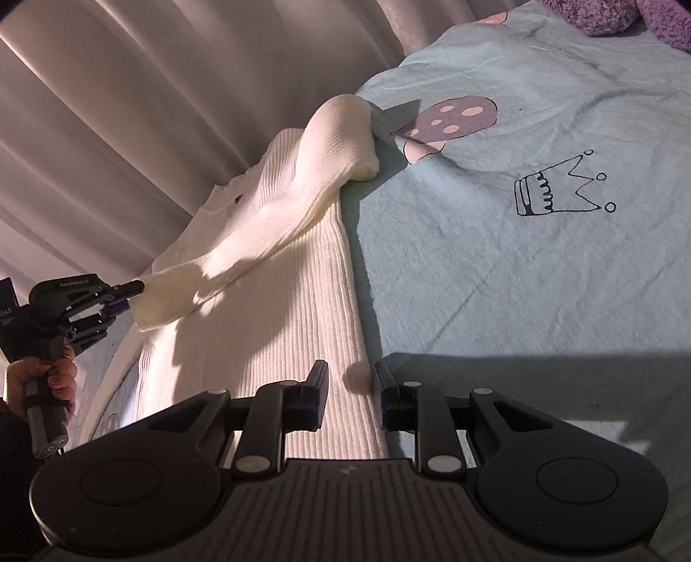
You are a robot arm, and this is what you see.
From where the camera is, is the surface at [382, 157] the more distant one compared to the surface at [230, 59]? Answer: Nope
From where the camera is, is the surface at [611, 379] the more distant one compared to the surface at [501, 127]? Answer: Nope
From where the camera is, is the surface at [79, 367] the more distant one compared to the surface at [458, 97]? Answer: Yep
What depth does the camera see the surface at [133, 231] at? Answer in a sentence. Answer: The distance between the camera and the surface at [133, 231] comes out to 588 mm.
